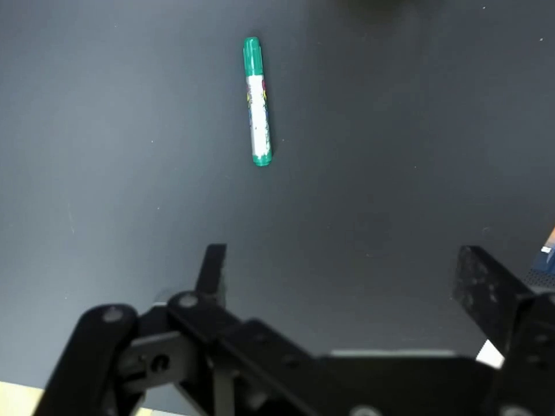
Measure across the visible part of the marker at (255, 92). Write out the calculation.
Actual span ≈ 11.9 cm
Edges: (250, 37), (263, 165)
Span in the image = sqrt((263 - 250)^2 + (165 - 37)^2) = 129 px
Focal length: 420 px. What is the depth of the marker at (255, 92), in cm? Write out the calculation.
Distance = focal length * actual span / span in the image = 420 * 11.9 / 129 = 38.7 cm
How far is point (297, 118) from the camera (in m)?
0.428
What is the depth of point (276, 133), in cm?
43.1
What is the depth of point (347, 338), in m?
0.530
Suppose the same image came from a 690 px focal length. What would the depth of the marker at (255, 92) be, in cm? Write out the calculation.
Distance = focal length * actual span / span in the image = 690 * 11.9 / 129 = 63.7 cm
